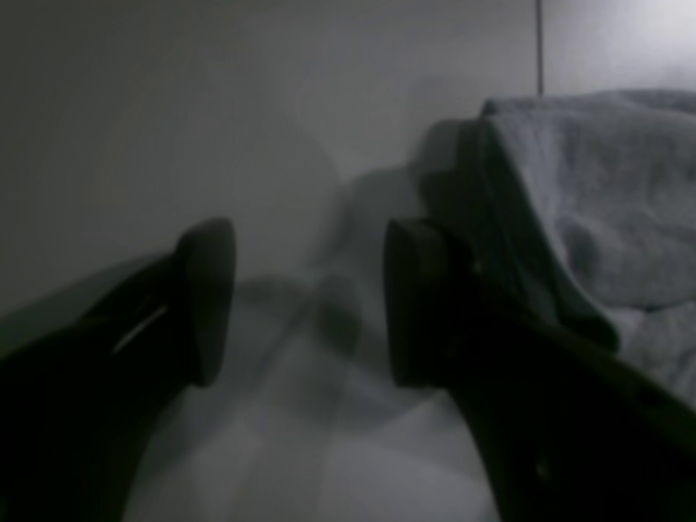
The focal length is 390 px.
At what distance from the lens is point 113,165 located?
0.105m

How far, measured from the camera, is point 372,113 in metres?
0.127

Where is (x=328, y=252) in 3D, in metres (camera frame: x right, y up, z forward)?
(-0.006, 0.003, 0.126)

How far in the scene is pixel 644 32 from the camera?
0.156 meters

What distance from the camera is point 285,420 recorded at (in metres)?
0.126

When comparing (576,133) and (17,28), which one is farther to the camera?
(576,133)

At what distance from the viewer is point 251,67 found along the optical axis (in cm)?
11.4

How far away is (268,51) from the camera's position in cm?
11.5

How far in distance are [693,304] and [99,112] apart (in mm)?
212

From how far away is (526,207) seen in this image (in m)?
0.122

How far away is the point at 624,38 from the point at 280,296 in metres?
0.159

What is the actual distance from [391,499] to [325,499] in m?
0.025

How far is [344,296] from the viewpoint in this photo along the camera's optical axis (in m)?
0.129

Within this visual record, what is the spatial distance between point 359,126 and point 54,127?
87mm

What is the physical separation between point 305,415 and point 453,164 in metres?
0.097

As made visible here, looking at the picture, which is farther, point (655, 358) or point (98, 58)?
point (655, 358)

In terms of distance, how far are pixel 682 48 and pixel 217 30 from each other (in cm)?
17.8

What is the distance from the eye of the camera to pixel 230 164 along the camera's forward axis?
0.115 metres

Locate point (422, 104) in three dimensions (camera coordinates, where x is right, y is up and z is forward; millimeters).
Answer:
(24, 51, 131)

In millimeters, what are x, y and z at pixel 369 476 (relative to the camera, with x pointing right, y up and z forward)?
(7, -75, 137)
